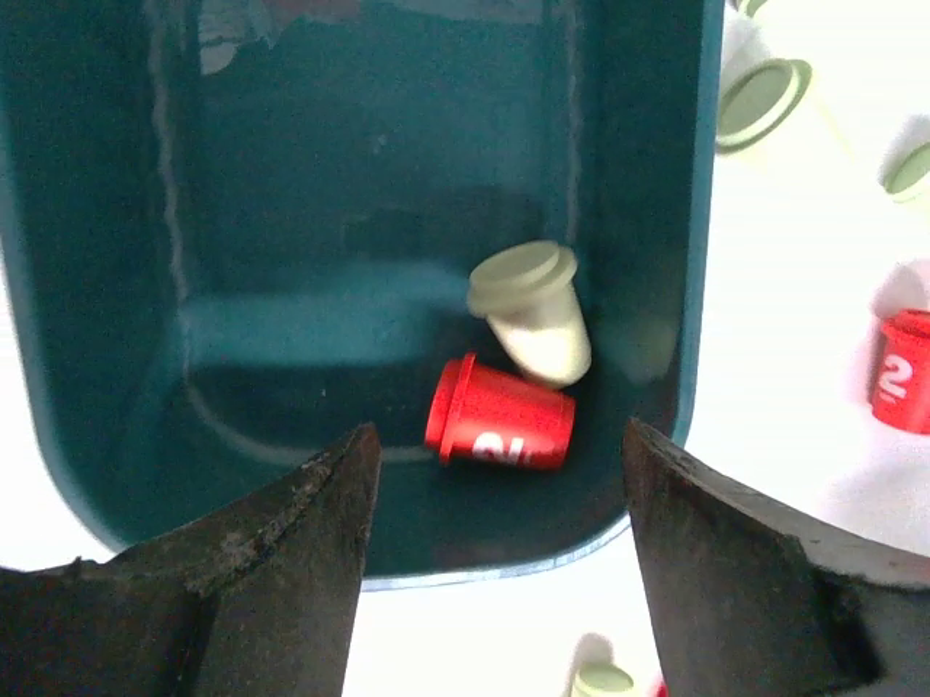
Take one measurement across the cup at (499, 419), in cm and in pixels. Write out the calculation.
Real span ≈ 4.3 cm
Opposite edges: (433, 402), (568, 438)
Span in pixels = √((568 - 433)² + (438 - 402)²) = 140 px
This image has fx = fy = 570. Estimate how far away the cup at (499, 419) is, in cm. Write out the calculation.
Depth = focal length · real span / span in pixels = 570 · 4.3 / 140 = 17.5 cm
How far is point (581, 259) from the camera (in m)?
0.194
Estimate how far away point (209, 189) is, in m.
0.184
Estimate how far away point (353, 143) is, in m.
0.186
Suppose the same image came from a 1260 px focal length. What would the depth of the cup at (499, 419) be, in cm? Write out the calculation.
Depth = focal length · real span / span in pixels = 1260 · 4.3 / 140 = 38.7 cm
